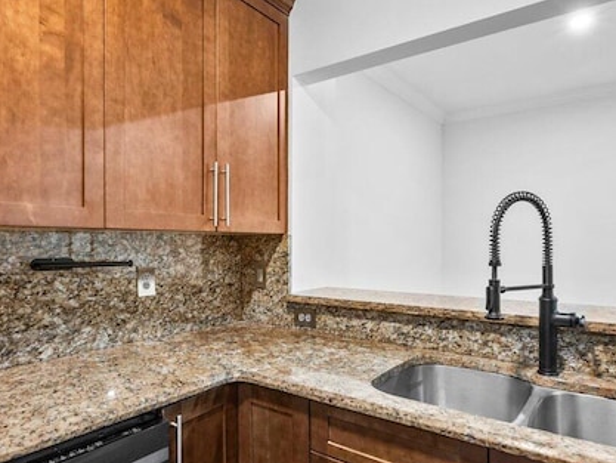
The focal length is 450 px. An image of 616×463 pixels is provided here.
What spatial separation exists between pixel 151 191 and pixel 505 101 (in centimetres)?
364

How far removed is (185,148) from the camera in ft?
5.20

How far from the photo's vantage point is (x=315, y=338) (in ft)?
6.15

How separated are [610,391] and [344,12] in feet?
5.46

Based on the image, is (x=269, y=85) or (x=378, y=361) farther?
(x=269, y=85)

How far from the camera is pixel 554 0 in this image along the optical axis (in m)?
1.49

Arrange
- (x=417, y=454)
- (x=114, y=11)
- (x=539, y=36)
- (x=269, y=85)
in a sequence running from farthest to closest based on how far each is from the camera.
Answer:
(x=539, y=36) > (x=269, y=85) > (x=114, y=11) > (x=417, y=454)

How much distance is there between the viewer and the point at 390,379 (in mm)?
1457

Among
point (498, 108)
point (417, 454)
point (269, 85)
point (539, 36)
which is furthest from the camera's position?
point (498, 108)

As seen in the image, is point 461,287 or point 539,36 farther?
point 461,287

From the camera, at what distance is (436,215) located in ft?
14.6

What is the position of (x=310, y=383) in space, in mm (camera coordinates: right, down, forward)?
(9, 435, 1271)

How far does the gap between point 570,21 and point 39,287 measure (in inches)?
117

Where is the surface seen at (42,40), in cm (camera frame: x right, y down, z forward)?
(-70, -50, 122)

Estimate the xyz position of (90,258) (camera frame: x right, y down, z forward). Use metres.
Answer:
(-0.78, 0.10, 1.63)

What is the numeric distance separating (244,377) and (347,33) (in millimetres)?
1427

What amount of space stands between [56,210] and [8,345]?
0.52 metres

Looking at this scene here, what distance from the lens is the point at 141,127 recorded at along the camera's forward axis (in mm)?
1442

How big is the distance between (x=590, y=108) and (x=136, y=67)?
3832 millimetres

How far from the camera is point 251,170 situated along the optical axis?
1.85 meters

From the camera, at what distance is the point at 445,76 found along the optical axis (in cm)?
350

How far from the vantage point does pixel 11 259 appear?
56.0 inches

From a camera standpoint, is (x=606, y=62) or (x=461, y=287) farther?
(x=461, y=287)
